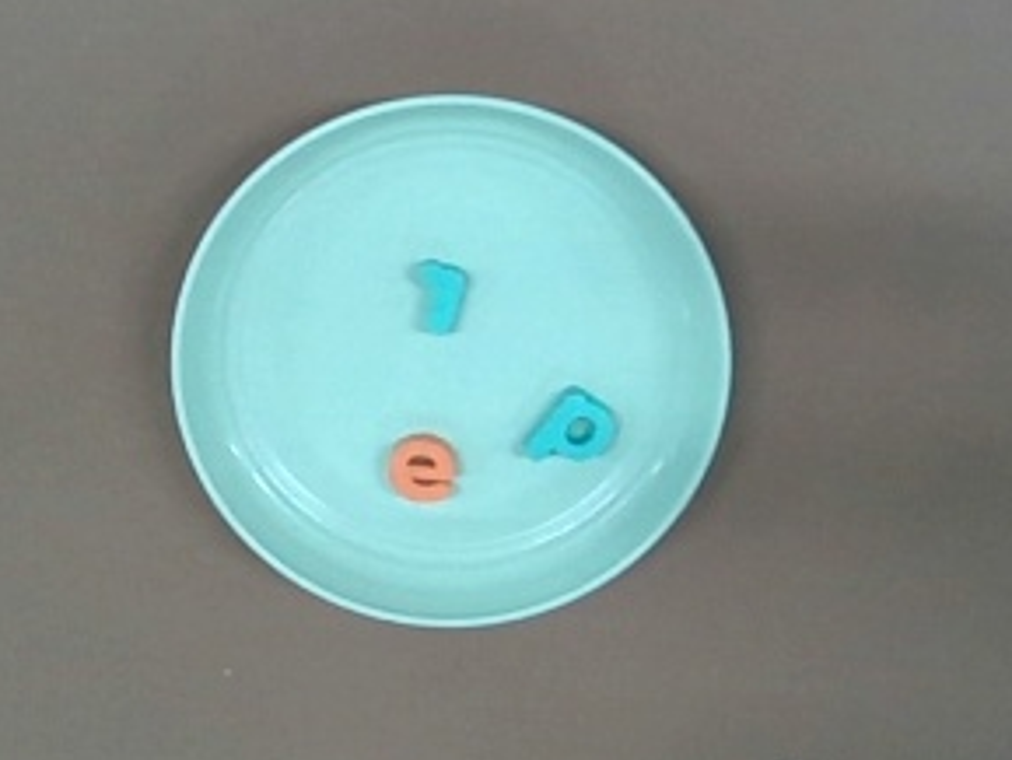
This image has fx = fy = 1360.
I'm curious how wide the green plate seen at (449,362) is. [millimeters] 198 mm
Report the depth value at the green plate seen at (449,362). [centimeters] 50.3 cm
